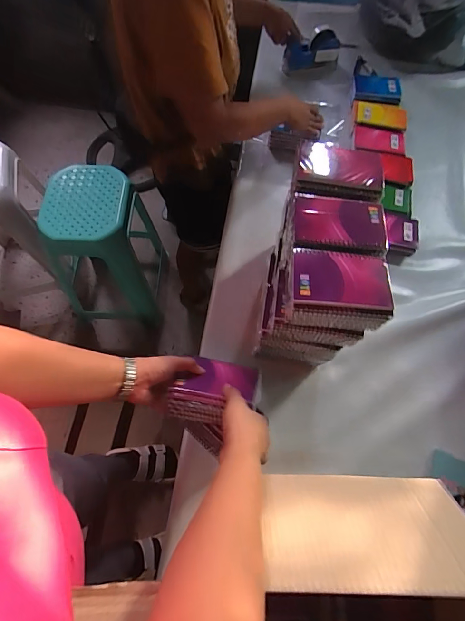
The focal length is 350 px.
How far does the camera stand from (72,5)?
45.93 inches

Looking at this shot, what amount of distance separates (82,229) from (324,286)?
0.88 metres

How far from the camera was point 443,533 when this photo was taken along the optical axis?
379 millimetres

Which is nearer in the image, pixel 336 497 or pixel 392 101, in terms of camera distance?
pixel 336 497

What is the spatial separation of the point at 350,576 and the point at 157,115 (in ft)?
2.73

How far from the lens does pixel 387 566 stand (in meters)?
0.34

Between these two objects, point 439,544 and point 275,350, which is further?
point 275,350

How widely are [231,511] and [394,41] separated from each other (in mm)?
1385

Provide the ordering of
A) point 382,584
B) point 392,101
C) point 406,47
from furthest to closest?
point 406,47 > point 392,101 > point 382,584

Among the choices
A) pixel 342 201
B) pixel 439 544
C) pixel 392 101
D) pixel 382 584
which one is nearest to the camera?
pixel 382 584

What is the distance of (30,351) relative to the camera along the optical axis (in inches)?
15.74

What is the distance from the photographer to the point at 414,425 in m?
0.66

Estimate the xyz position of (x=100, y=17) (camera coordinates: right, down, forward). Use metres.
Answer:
(-0.443, -0.980, 1.178)

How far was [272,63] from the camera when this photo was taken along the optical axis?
1.08m

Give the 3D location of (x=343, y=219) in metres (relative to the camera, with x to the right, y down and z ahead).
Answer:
(0.161, -0.133, 0.513)

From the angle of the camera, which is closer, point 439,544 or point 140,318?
point 439,544

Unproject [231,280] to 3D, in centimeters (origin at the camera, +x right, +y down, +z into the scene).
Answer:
(-0.2, -8.6, 102.3)

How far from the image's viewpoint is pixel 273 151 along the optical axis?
955 mm

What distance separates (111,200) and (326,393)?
89.1cm

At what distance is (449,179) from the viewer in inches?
36.47

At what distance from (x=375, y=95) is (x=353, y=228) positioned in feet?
2.31

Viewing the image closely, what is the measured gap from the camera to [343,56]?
111.5 centimetres

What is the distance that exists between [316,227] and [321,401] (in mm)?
347
